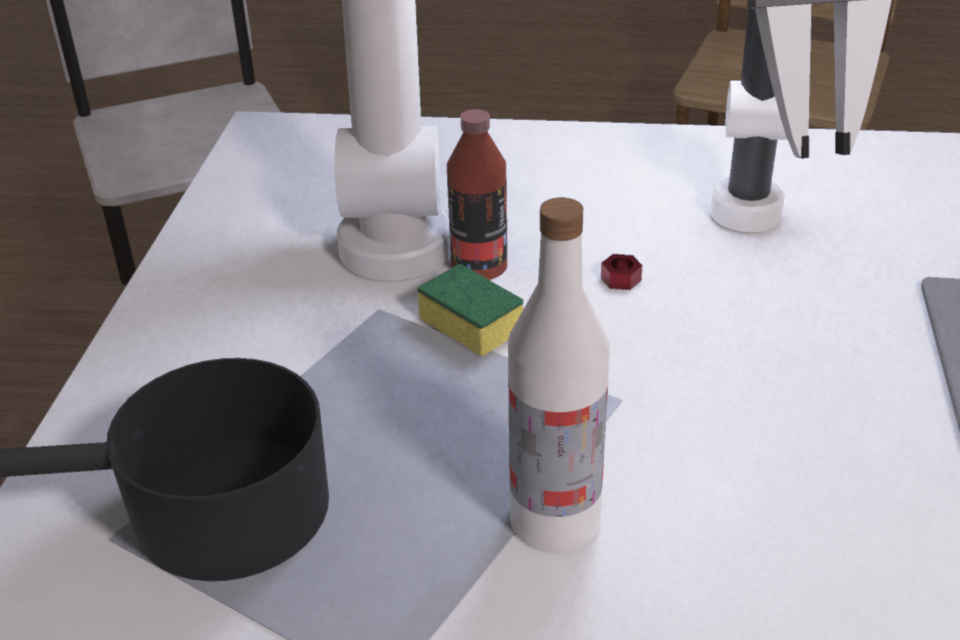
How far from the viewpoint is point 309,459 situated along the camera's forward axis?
0.913 meters

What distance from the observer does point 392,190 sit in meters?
1.203

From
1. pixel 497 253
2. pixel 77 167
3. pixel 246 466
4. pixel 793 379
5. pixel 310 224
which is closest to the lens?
pixel 246 466

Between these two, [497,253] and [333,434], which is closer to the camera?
[333,434]

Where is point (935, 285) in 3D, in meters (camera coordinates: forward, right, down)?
(1.206, 0.475, -0.036)

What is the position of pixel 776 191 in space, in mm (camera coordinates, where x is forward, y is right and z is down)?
(1323, 339, -147)

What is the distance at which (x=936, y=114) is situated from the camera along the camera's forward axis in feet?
11.516

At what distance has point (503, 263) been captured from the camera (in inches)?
49.51

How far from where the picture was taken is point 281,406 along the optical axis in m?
1.013

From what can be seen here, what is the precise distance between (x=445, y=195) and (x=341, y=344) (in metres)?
0.310

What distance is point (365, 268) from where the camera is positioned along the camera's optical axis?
1.250m

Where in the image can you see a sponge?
(469,308)

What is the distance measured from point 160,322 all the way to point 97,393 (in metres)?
0.119

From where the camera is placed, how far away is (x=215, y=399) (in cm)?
101.8

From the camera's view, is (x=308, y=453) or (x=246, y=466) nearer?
(x=308, y=453)

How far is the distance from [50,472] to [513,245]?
0.589 metres

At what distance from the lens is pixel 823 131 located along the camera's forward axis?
151.1cm

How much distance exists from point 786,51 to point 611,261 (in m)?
0.489
